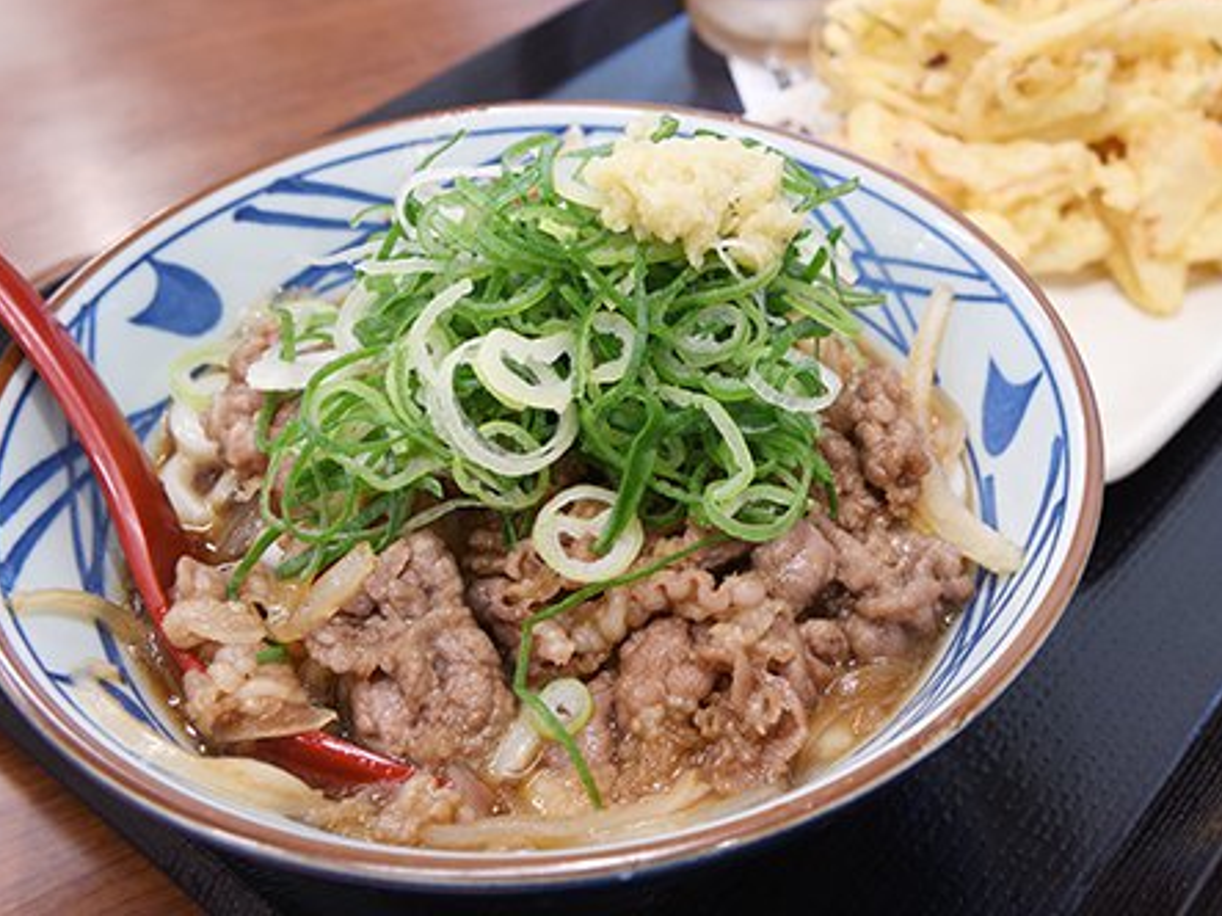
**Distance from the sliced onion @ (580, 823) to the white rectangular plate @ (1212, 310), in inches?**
They're about 8.9 inches apart.

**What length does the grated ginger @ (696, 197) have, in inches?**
I'd guess 1.5 inches.

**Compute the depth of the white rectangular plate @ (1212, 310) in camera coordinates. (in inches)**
That's 19.4 inches.

